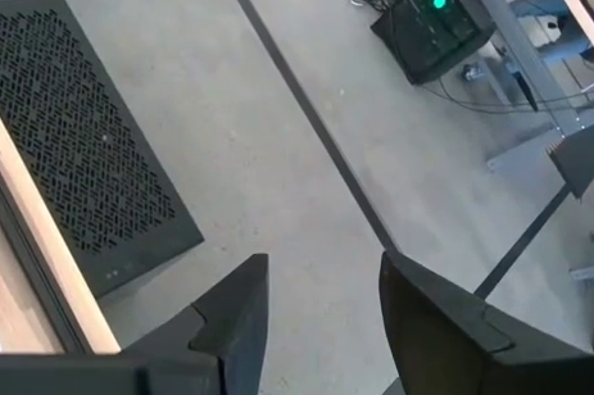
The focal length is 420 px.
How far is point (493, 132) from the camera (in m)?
2.820
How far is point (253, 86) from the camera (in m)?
1.846
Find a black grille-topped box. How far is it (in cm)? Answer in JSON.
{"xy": [123, 221], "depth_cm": 75.7}
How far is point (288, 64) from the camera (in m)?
2.014
